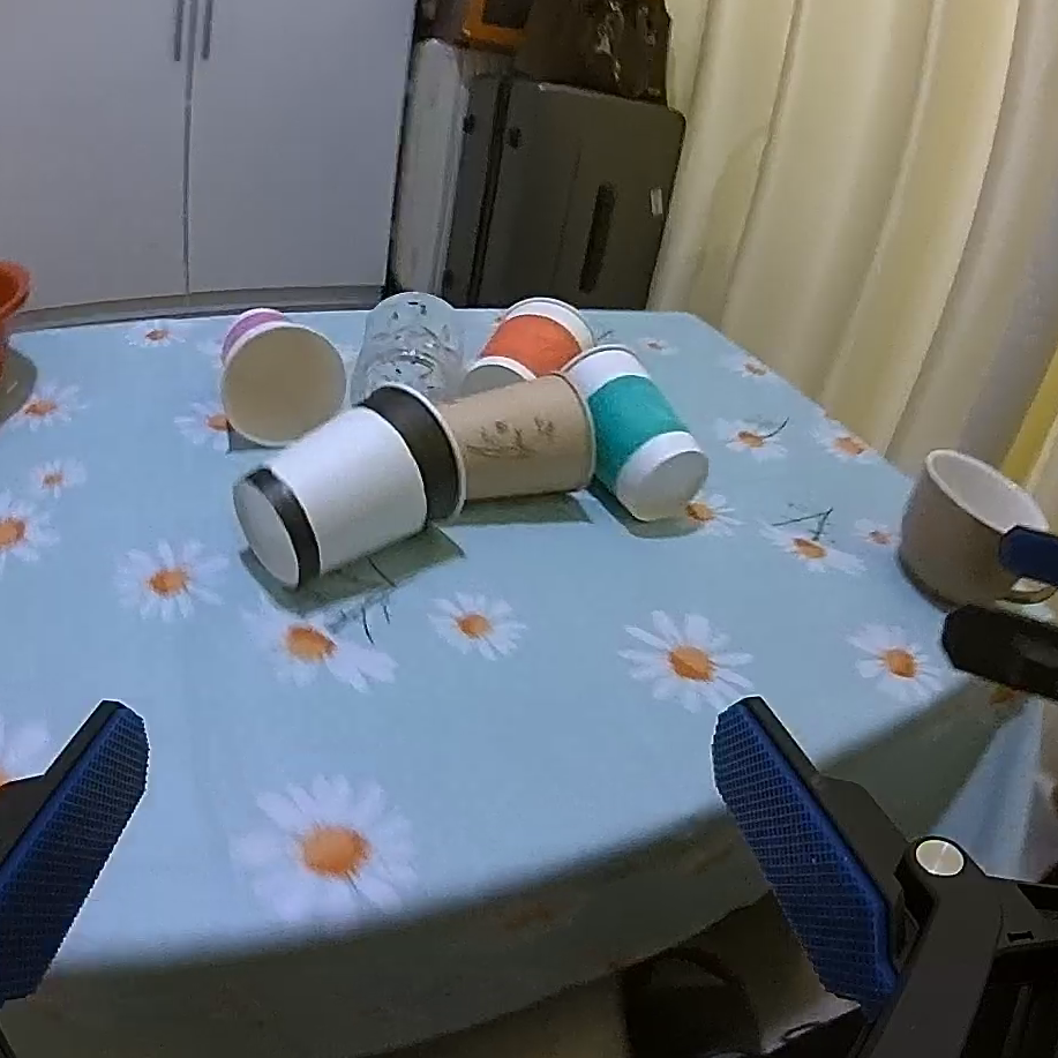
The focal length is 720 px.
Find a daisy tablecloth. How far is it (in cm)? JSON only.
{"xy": [490, 697], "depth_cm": 28.7}
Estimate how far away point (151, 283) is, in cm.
155.6
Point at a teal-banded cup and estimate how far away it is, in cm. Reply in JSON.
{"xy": [637, 432], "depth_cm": 38.1}
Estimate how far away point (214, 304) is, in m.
1.646
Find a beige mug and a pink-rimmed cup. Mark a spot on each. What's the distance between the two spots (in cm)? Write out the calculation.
Beige mug: pixel (966, 530), depth ≈ 33.3 cm
Pink-rimmed cup: pixel (279, 374), depth ≈ 39.9 cm
Offset in the image plane ≈ 41.1 cm
Depth offset = 39.9 - 33.3 = 6.6 cm
Distance = sqrt(offset in the image plane^2 + depth offset^2) = sqrt(41.1^2 + 6.6^2) = 41.6 cm
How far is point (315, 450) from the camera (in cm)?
31.3
